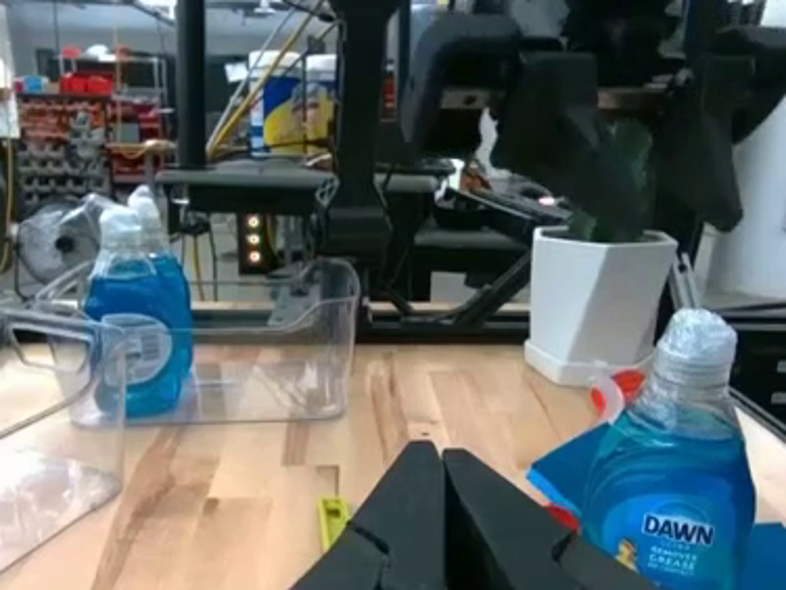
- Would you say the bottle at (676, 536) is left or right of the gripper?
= right
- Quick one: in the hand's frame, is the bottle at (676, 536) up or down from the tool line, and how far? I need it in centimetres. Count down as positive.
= 11.3
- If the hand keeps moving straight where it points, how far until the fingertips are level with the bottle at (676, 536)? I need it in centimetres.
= 14.6
